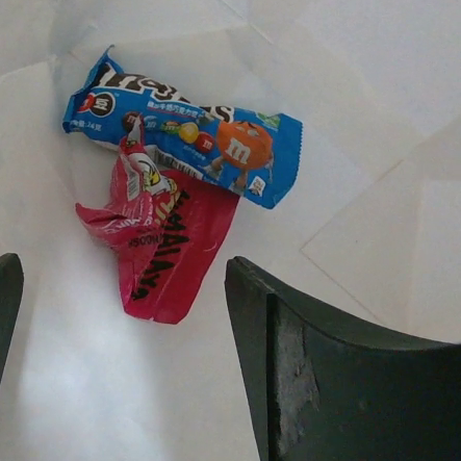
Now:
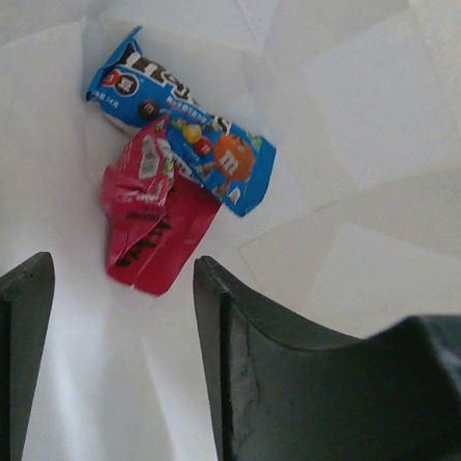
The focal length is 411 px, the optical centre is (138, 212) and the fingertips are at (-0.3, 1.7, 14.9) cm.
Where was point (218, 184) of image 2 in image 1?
[233, 179]
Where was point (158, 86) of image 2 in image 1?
[136, 95]
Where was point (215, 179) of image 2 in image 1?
[229, 174]
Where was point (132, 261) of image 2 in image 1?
[150, 290]
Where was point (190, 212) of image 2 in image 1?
[208, 217]
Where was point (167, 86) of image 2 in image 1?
[145, 92]
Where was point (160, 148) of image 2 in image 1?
[136, 163]
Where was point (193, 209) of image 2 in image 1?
[210, 213]
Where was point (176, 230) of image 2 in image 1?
[195, 241]
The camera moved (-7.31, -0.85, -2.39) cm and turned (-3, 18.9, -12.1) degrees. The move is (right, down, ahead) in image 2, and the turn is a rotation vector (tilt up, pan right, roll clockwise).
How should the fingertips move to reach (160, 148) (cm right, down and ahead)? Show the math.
Same point in image 1: (136, 163)
Lens distortion: small
Corrected for the turn = (136, 163) rotated by (3, -18.9, 12.1) degrees = (9, 123)
Shift in x = 9 - 160 = -151 px
Pixels from centre = 9 - 138 = -129 px
Depth = (focal length * move right - pixels from centre * move ahead) / shift = (411 * (-7.31) - (-129) * (-2.39)) / (-151) = (-3004.41 - 308.31) / (-151) = -3312.72 / (-151) = 21.9 cm
Right of the camera = (x - centre x) * depth / focal length = (160 - 138) * 21.9 / 411 = 1.2 cm
Down from the camera = (y - centre y) * depth / focal length = (148 - 212) * 21.9 / 411 = -3.4 cm
From the fingertips = (right, down, depth) - fingertips = (1.2, -3.4, 21.9) - (-0.3, 1.7, 14.9) = (1.5, -5.1, 7.0) cm
Would the fingertips close on that exact spot? no
